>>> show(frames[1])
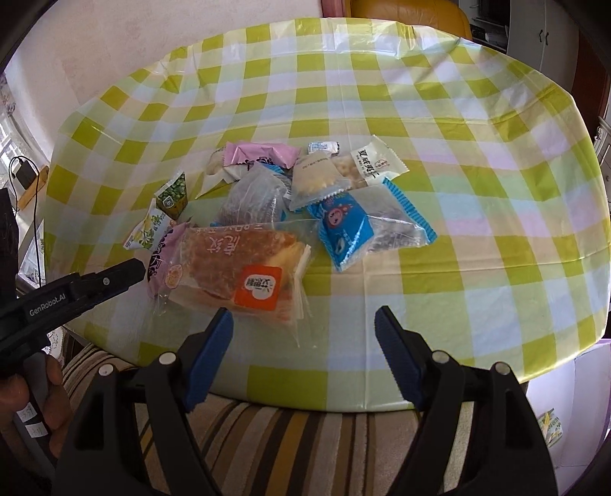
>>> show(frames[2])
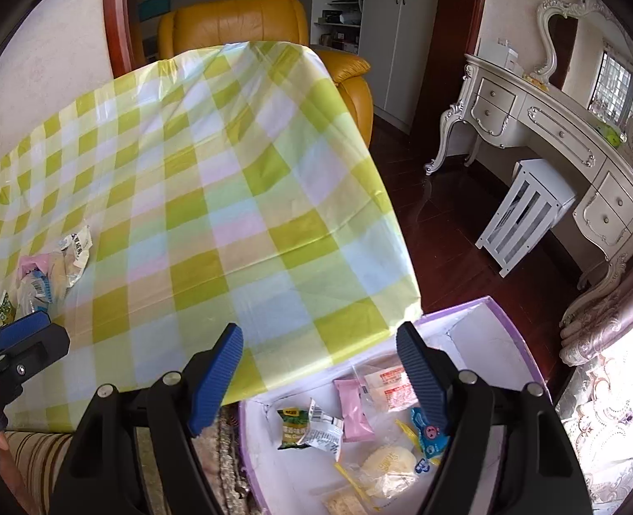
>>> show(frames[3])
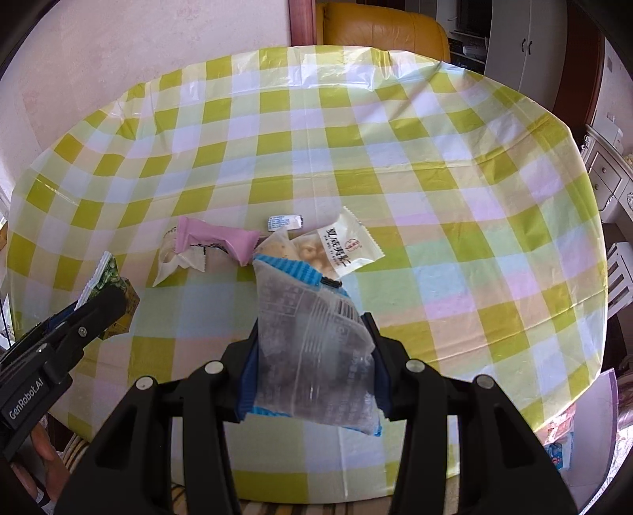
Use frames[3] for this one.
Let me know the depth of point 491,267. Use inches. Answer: 8.6 in
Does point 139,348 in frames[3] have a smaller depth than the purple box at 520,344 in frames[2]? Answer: yep
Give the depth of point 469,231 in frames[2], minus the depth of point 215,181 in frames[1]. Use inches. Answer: 34.9 in
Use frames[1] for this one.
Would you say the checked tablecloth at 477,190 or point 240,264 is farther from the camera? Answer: the checked tablecloth at 477,190
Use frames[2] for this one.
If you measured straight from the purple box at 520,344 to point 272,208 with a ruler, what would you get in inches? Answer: 13.3 in
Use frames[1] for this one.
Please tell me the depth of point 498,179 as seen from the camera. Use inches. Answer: 8.5 in
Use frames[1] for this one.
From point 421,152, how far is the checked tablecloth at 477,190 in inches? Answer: 3.4 in
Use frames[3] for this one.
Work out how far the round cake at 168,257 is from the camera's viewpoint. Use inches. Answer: 8.4 in
